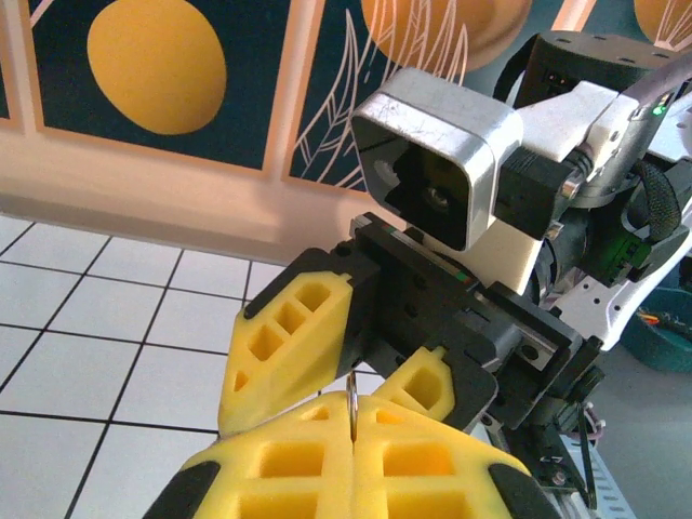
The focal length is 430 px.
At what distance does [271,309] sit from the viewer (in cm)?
14.7

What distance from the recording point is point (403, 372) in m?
0.129

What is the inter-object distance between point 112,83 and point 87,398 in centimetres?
41.9

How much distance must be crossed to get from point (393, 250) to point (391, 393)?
0.183 ft

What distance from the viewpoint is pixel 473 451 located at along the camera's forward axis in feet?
0.220

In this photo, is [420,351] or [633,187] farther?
[633,187]

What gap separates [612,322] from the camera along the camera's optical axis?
0.411m

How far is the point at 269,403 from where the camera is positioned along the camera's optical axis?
144 millimetres

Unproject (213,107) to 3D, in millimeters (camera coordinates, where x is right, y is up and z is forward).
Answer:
(-186, 220, 608)

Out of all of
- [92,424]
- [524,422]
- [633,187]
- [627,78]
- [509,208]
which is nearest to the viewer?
[509,208]

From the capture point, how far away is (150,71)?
575 mm

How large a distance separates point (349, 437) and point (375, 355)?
11.9cm

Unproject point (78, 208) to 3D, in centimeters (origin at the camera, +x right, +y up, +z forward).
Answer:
(-41.9, 8.5, 66.9)

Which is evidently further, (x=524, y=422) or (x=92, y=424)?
(x=524, y=422)

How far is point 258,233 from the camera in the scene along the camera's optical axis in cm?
72.2

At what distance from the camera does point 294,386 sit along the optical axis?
6.05 inches

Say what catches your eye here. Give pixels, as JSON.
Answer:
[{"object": "keyring", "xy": [354, 393]}]

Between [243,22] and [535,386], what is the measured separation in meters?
0.571
